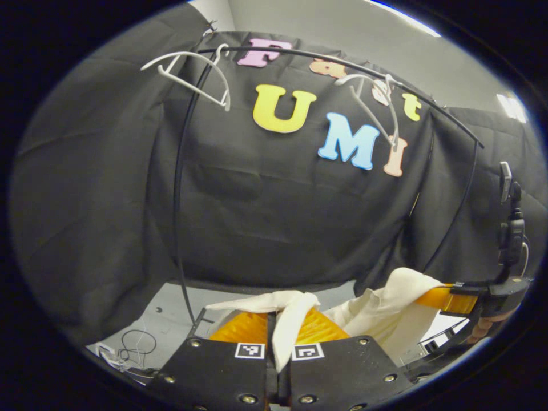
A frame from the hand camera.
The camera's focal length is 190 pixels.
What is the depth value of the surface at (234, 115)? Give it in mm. around 770 millimetres
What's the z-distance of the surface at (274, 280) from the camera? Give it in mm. around 1131 millimetres
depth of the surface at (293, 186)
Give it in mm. around 905 millimetres
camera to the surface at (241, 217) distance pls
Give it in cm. around 93 centimetres
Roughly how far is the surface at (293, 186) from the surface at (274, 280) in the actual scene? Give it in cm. around 72 centimetres
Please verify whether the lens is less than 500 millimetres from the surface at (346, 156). nope
